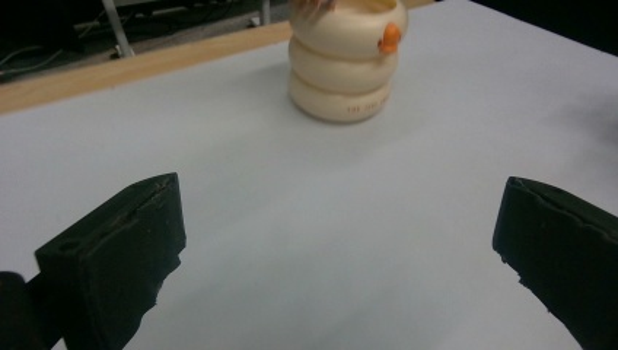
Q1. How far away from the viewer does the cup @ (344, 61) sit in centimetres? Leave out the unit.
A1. 25.9

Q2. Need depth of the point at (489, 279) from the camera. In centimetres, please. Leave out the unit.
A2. 20.6

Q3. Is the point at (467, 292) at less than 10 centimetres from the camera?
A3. no

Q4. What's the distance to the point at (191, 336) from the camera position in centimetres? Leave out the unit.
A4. 17.2

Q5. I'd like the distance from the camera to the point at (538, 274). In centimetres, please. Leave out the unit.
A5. 7.5

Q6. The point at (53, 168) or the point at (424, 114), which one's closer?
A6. point at (53, 168)

